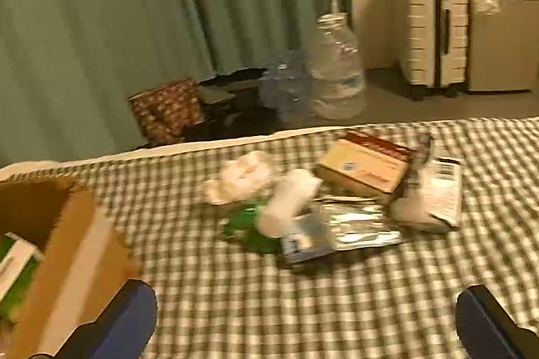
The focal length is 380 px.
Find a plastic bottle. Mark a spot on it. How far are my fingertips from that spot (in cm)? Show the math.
Where the fingertips would meet: at (311, 282), depth ~ 12.9 cm
Plastic bottle: at (337, 64), depth ~ 152.7 cm
Ahead = object depth - fingertip depth = 152.7 - 12.9 = 139.8 cm
Right of the fingertips ~ 11.9 cm
Down from the fingertips ~ -49.8 cm
Distance = sqrt(ahead**2 + right**2 + down**2) = sqrt(139.8**2 + 11.9**2 + (-49.8)**2) = 148.9 cm
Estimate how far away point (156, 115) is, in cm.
161.0
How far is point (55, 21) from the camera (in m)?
0.92
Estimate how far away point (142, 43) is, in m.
1.55
